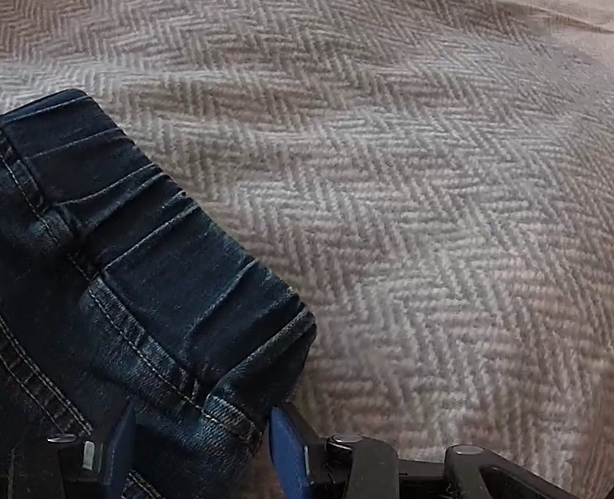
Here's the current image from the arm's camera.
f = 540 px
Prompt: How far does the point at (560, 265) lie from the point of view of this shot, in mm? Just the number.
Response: 200

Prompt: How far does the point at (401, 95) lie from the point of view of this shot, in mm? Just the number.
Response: 268

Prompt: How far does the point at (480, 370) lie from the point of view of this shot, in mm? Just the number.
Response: 179

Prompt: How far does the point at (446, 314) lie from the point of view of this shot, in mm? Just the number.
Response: 195

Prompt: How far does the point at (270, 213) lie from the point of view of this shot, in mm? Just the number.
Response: 226

